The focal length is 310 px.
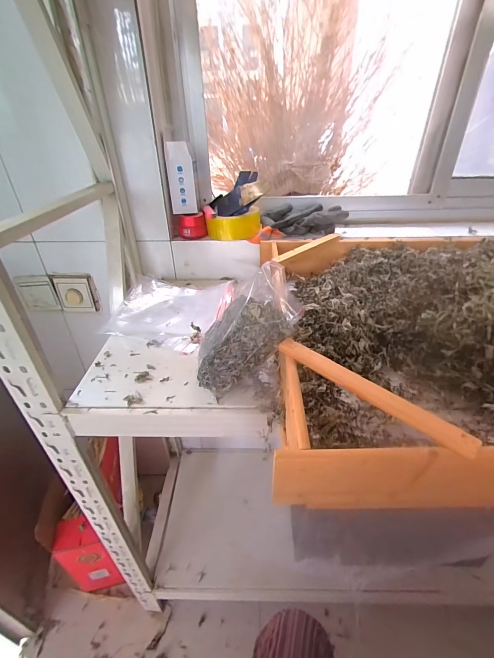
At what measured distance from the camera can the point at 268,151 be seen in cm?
87.5

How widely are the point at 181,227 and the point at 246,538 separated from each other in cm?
84.5

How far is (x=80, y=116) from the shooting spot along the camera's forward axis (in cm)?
51.4

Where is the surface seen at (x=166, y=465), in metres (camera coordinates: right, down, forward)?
(-0.275, 0.464, 1.068)

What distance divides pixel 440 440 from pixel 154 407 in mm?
324

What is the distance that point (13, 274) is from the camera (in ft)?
2.328

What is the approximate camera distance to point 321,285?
0.587 metres

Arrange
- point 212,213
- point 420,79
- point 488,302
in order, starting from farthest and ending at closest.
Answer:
point 420,79, point 212,213, point 488,302

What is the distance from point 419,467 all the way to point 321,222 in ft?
1.790

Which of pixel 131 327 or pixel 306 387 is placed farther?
pixel 131 327

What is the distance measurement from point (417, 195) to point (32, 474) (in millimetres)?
1211

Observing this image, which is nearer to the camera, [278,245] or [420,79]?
[278,245]

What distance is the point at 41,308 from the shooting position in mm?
819

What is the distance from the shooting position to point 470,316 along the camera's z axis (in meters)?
0.398

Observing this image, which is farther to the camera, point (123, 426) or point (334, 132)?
point (334, 132)

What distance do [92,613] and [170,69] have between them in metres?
1.336

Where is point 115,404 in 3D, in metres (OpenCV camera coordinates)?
(-0.175, 0.101, 0.419)

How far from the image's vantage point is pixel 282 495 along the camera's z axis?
0.286 m

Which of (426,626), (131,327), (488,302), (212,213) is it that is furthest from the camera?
(426,626)

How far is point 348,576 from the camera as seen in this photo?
0.768m

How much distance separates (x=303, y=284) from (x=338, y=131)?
513 mm

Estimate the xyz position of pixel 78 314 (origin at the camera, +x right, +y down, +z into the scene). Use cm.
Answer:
(-43.1, -3.7, 80.3)

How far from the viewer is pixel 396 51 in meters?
0.738
